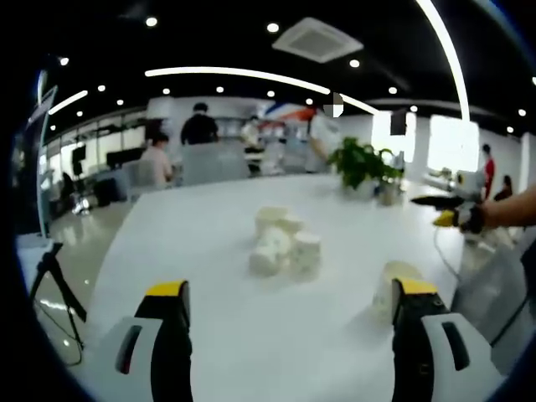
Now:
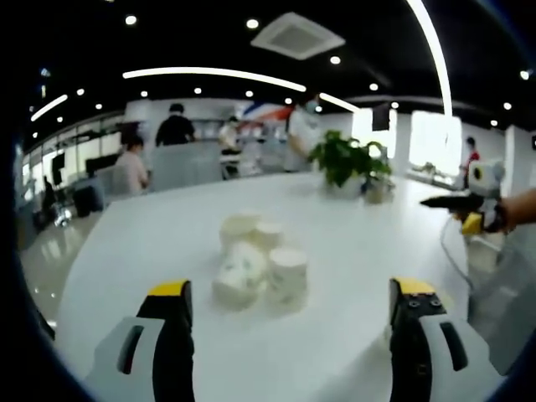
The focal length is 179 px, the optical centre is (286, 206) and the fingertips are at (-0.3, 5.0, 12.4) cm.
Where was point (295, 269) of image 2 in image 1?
[313, 245]
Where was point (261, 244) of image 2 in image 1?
[287, 230]
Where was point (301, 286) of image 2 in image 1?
[316, 259]
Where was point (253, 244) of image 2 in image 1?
[281, 228]
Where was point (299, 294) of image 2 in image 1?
[314, 265]
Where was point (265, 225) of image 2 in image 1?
[291, 216]
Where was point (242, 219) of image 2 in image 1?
[273, 210]
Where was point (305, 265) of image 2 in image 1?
[319, 242]
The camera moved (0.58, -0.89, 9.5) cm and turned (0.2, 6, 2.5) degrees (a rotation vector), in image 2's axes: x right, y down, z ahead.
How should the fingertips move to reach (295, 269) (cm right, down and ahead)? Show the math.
In image 1: (313, 245)
Lens distortion: small
Corrected for the turn = (313, 245) rotated by (-0.2, -6, -2.5) degrees = (296, 244)
Shift in y = 244 - 269 = -25 px
Pixels from centre = 244 - 206 = 38 px
Depth = (focal length * move down - pixels from centre * move ahead) / shift = (179 * (-0.89) - 38 * 9.5) / (-25) = (-159.31 - 361) / (-25) = -520.31 / (-25) = 20.8 cm
Right of the camera ≈ 1.1 cm
Down from the camera ≈ 7.7 cm
From the fingertips = (right, down, depth) - fingertips = (1.1, 7.7, 20.8) - (-0.3, 5.0, 12.4) = (1.4, 2.7, 8.4) cm
Would the fingertips close on that exact spot? no
